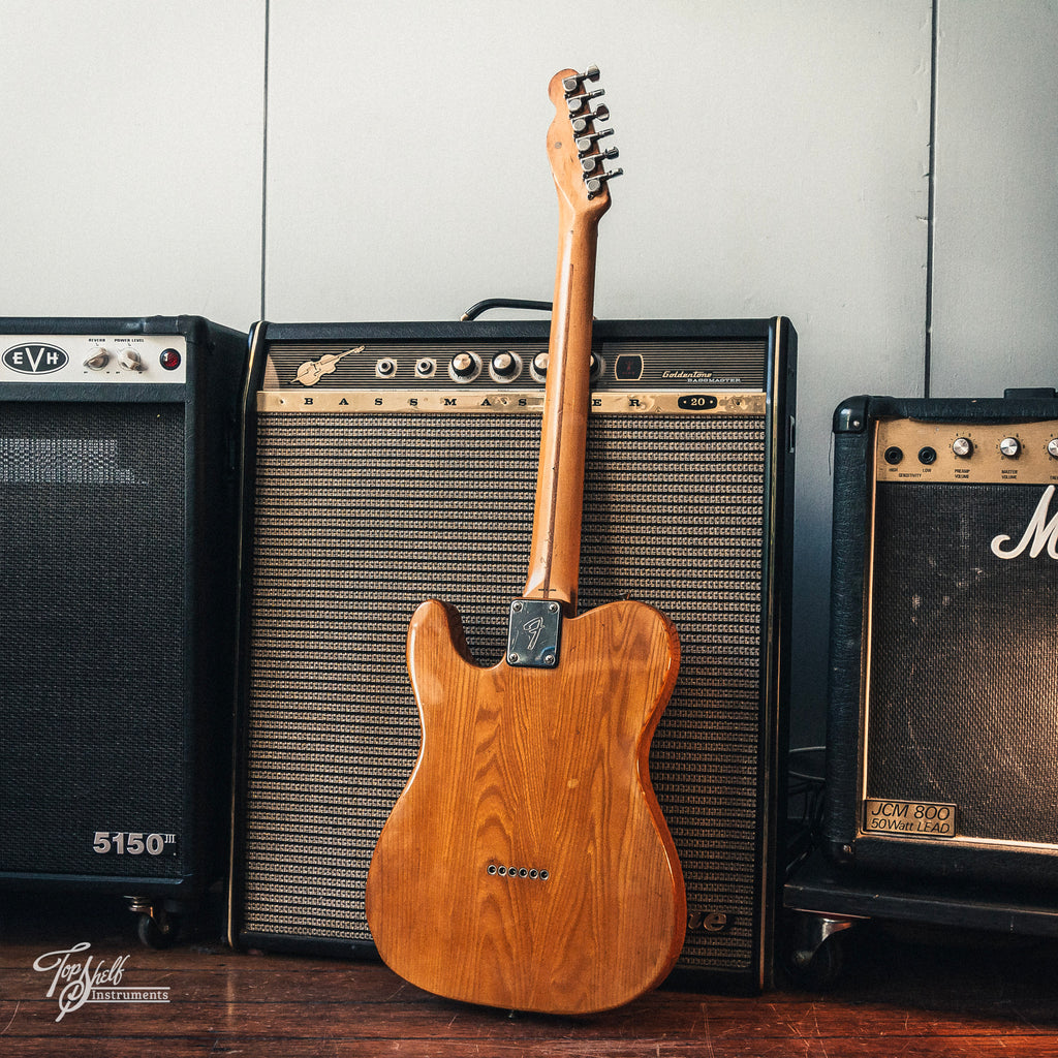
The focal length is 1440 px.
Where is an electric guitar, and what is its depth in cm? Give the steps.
Position in the image: (537, 727)
Opposite edges: (519, 1006), (588, 73)
Apparent size = sqrt((588 - 519)**2 + (1006 - 73)**2) = 936 px
True size ~ 91.8 cm
Distance from the camera = focal length * true size / apparent size = 1440 * 91.8 / 936 = 141.2 cm
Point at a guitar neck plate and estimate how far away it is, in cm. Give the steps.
Position in the image: (533, 633)
Opposite edges: (530, 667), (537, 599)
Apparent size = sqrt((537 - 530)**2 + (667 - 599)**2) = 68 px
True size ~ 6.9 cm
Distance from the camera = focal length * true size / apparent size = 1440 * 6.9 / 68 = 146.1 cm
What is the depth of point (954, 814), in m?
1.441
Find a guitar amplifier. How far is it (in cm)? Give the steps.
Position in the image: (457, 530)
Opposite edges: (240, 737), (790, 430)
Apparent size = sqrt((790 - 240)**2 + (737 - 430)**2) = 630 px
True size ~ 68.4 cm
Distance from the camera = focal length * true size / apparent size = 1440 * 68.4 / 630 = 156.3 cm
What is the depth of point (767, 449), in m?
1.502
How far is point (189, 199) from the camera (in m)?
1.973
